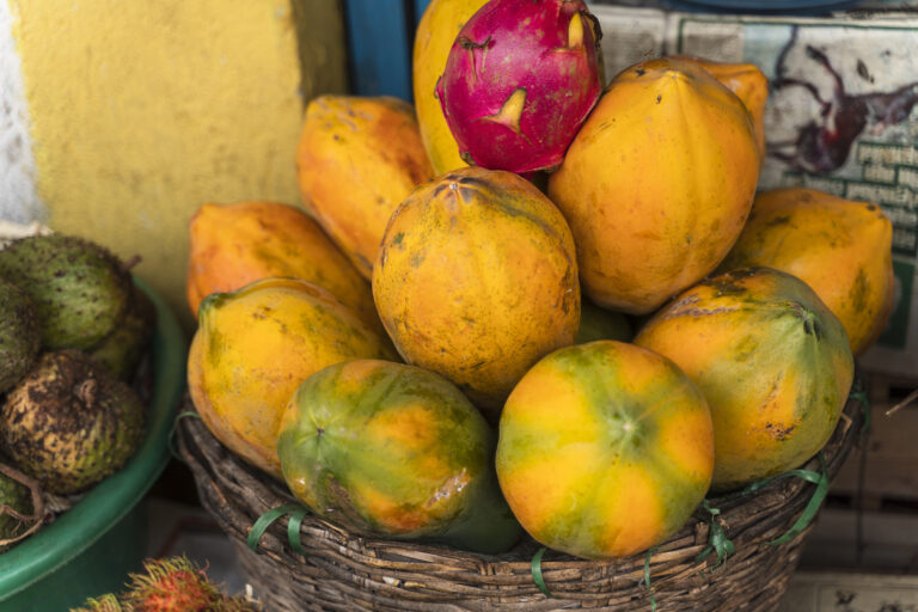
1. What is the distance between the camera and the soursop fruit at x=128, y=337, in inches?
48.4
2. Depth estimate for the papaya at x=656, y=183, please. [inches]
36.6
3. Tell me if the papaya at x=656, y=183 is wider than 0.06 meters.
Yes
